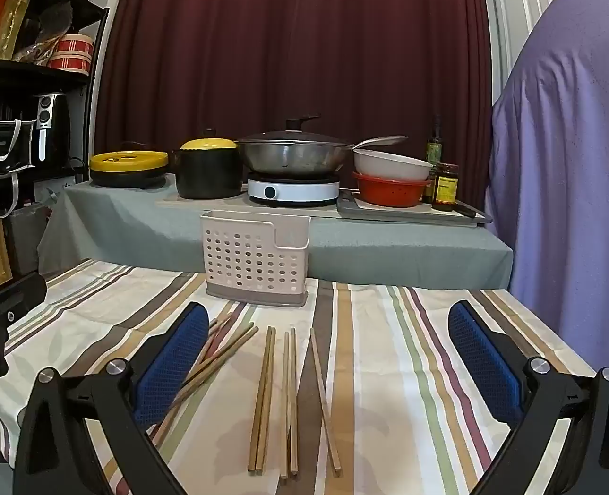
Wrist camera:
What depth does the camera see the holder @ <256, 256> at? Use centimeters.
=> 47.5 cm
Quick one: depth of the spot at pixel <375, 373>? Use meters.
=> 0.332 m
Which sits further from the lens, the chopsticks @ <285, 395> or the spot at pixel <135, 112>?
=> The spot at pixel <135, 112>
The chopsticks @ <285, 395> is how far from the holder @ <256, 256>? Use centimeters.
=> 24.0 cm
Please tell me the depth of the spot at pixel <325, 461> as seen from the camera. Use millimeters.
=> 212 mm
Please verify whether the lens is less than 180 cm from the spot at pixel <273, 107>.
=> Yes
